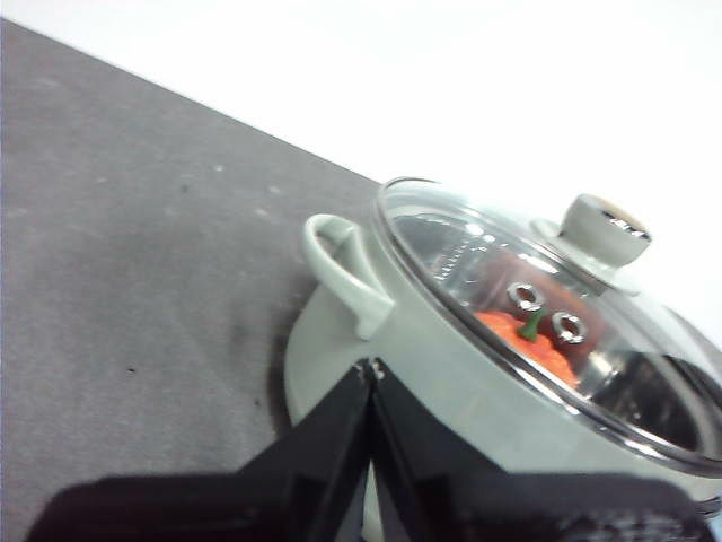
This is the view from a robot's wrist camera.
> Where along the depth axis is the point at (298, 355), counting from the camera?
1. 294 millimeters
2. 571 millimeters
1. 294 millimeters
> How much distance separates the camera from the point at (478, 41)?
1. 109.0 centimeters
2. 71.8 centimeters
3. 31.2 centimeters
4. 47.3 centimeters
2. 71.8 centimeters
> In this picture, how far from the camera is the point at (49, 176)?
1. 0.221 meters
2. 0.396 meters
2. 0.396 meters
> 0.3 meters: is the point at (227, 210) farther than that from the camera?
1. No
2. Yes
2. Yes
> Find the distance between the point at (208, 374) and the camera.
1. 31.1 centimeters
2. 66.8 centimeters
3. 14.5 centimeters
1. 31.1 centimeters
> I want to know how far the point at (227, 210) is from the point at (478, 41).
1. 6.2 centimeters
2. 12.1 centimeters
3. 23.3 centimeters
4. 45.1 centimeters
4. 45.1 centimeters
